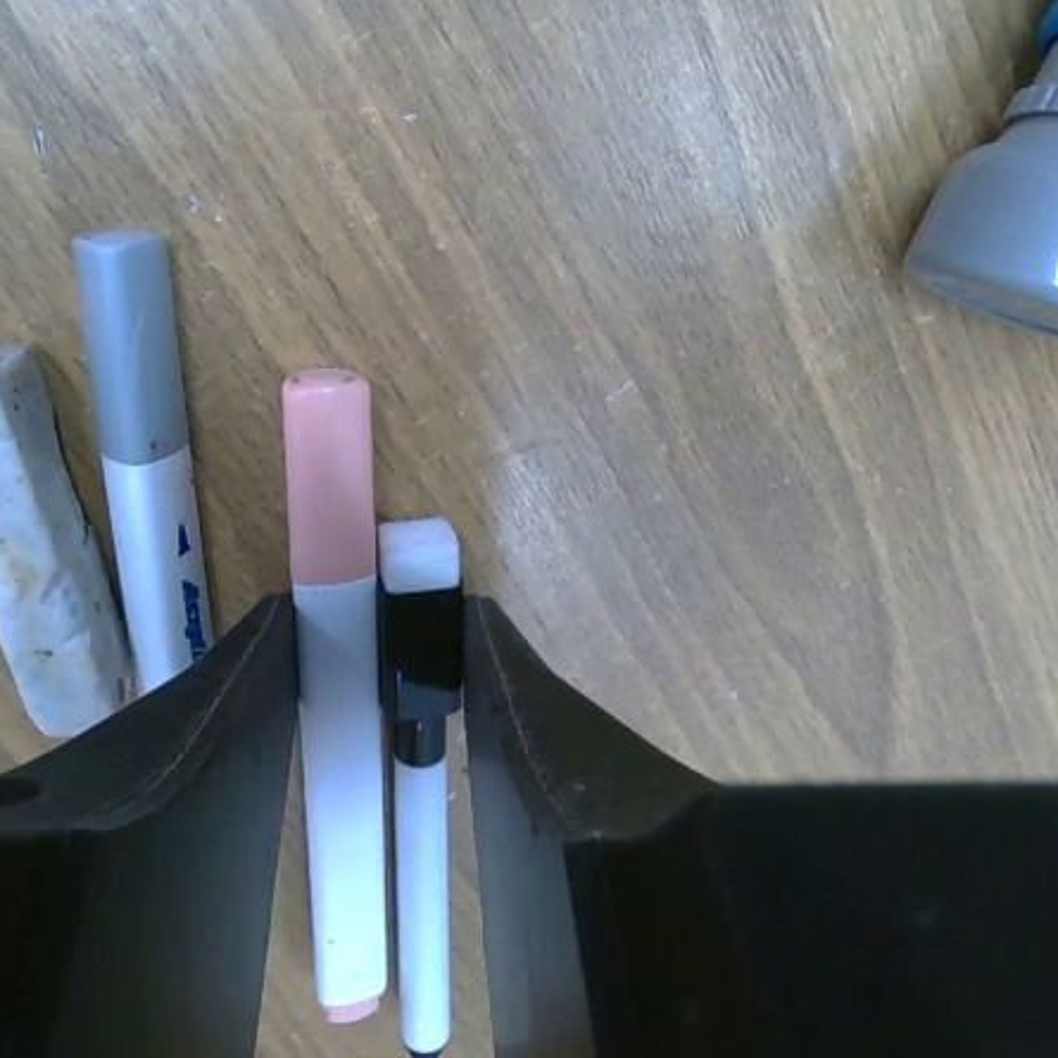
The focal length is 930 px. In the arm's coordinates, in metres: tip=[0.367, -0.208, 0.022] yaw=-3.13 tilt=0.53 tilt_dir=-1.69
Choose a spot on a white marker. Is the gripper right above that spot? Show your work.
White marker: pixel (124, 262)
Going straight down, the gripper lands at: (380, 616)
Offset right in the picture ~ -0.032 m
Offset up in the picture ~ 0.056 m
Picture right, in the arm's axes = (cos(yaw), sin(yaw)) = (cos(-3.13), sin(-3.13)) = (-1.000, -0.012)
Picture up, in the arm's axes = (-sin(yaw), cos(yaw)) = (0.012, -1.000)
Move = offset right * picture right + offset up * picture up = -0.032 * (-1.000, -0.012) + 0.056 * (0.012, -1.000) = (0.033, -0.056) m
Target = tip + move = (0.367, -0.208) + (0.033, -0.056) = (0.400, -0.264) m
Length of the move = sqrt(0.033**2 + (-0.056)**2) = 0.065 m
Lined up (within 0.02 m)? 0.065 >= 0.02, so no
